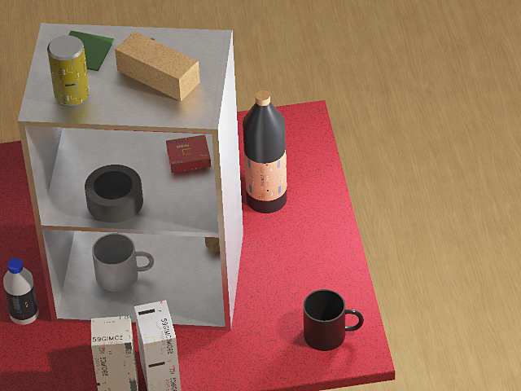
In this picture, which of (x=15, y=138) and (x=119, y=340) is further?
(x=15, y=138)

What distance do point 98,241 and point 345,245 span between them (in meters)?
0.521

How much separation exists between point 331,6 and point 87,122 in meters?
2.222

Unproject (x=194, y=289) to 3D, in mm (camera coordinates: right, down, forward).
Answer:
(-137, 194, 4046)

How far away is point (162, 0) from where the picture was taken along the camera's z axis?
225.93 inches

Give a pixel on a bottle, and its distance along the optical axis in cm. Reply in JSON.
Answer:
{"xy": [264, 155], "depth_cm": 406.8}

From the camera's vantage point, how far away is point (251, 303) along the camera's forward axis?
13.227 ft

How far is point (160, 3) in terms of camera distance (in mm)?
5729

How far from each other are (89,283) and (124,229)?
320 millimetres

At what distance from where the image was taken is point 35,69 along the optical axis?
3676mm

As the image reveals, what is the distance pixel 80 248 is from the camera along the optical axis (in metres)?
4.131

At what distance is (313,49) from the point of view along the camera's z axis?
18.301 feet

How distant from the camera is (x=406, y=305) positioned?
16.178 feet

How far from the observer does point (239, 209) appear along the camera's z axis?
4.058m

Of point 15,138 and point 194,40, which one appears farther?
point 15,138

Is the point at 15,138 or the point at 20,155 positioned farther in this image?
the point at 15,138

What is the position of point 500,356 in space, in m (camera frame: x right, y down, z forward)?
(0.589, 0.395, 4.814)

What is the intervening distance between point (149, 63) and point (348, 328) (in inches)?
28.55
